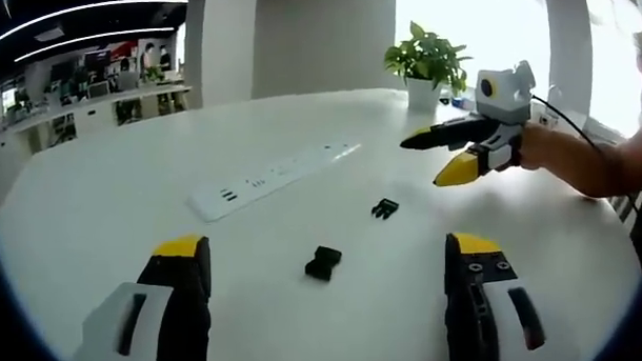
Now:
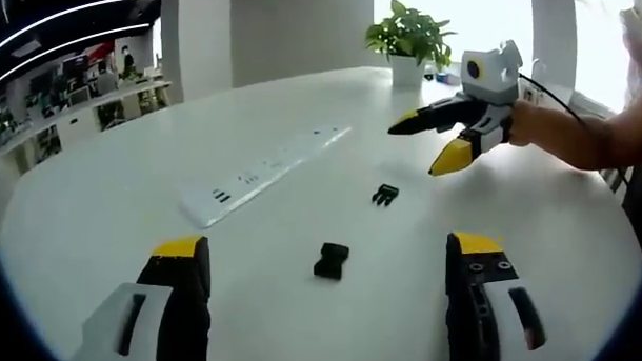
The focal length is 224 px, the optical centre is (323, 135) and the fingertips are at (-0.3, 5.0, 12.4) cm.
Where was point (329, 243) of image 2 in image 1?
[323, 246]
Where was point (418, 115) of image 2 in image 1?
[430, 131]
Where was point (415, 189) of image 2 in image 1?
[418, 207]
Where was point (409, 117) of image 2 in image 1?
[422, 132]
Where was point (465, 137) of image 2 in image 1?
[473, 151]
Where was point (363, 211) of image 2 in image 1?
[362, 222]
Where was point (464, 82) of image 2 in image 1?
[478, 102]
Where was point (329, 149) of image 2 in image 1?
[338, 163]
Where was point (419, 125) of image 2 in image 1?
[431, 142]
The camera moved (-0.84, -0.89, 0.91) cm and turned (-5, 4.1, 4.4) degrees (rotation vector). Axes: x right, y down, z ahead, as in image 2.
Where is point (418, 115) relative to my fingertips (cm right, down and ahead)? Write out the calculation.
Same point in image 1: (430, 131)
Lens distortion: too large to triangulate
Depth by eye: about 27.9 cm
Right of the camera: about 12.7 cm
Down from the camera: about -2.7 cm
Offset = (right, down, depth) - fingertips = (12.7, -2.7, 27.9) - (-0.3, 5.0, 12.4) = (13.0, -7.7, 15.5) cm
Between the fingers? no
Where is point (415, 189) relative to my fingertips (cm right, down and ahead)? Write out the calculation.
Same point in image 1: (418, 207)
Lens distortion: too large to triangulate
Depth by eye: about 22.4 cm
Right of the camera: about 10.0 cm
Down from the camera: about 5.9 cm
Offset = (right, down, depth) - fingertips = (10.0, 5.9, 22.4) - (-0.3, 5.0, 12.4) = (10.3, 0.9, 10.0) cm
Between the fingers? no
